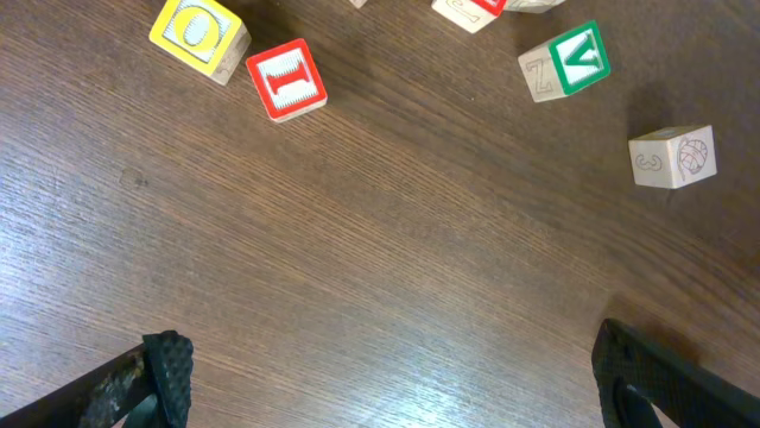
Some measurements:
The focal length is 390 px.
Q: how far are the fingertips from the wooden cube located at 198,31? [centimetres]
~16.2 cm

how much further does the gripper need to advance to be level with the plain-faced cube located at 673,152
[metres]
~0.146 m

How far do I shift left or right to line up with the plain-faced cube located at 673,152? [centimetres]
right: 17.2 cm

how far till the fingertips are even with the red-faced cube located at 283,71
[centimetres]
~12.2 cm

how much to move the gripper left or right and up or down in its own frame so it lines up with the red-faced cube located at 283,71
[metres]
left: 0.045 m, then up: 0.053 m

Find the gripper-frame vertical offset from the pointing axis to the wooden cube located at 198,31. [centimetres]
up: 7.0 cm

